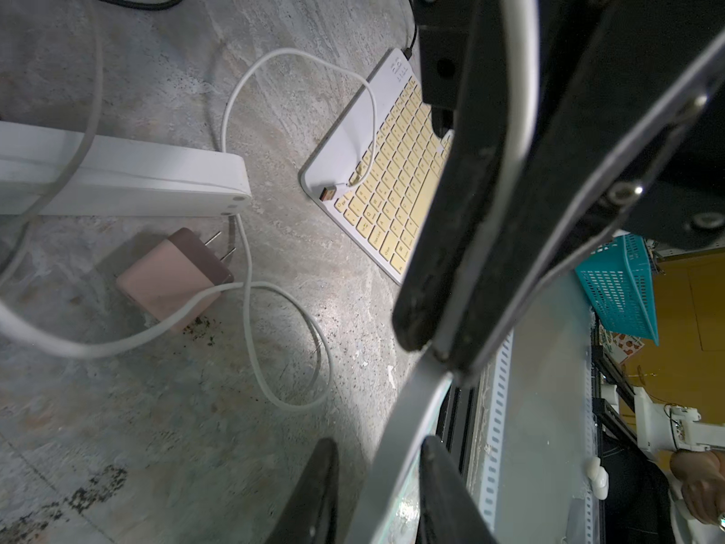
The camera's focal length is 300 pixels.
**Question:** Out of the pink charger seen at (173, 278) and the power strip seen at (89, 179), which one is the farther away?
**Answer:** pink charger

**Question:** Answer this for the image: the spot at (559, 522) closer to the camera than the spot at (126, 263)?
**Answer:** No.

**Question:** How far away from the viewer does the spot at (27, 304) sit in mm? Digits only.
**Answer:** 160

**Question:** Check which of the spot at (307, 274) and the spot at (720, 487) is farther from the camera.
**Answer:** spot at (720, 487)

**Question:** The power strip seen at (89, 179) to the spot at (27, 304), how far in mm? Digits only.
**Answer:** 71

